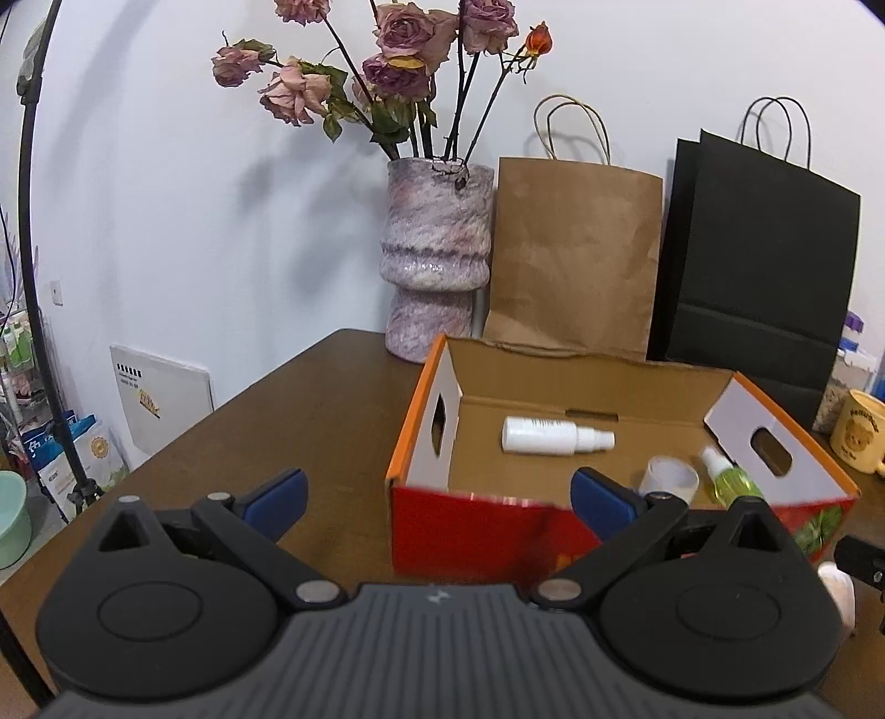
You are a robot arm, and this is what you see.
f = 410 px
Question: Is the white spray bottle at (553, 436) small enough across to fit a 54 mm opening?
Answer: Yes

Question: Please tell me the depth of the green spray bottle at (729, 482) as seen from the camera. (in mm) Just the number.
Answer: 262

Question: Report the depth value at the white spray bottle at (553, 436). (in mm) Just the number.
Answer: 322

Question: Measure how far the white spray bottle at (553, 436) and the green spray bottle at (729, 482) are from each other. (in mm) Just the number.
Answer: 156

